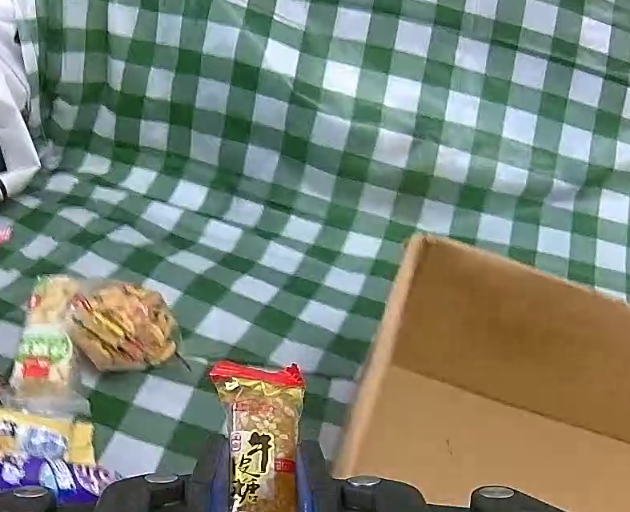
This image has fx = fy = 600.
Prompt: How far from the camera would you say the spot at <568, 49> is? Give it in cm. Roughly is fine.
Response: 55

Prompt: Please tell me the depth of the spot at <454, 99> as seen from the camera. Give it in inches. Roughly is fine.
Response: 23

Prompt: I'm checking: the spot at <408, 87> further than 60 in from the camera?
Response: no

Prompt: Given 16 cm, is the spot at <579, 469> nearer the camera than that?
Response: no

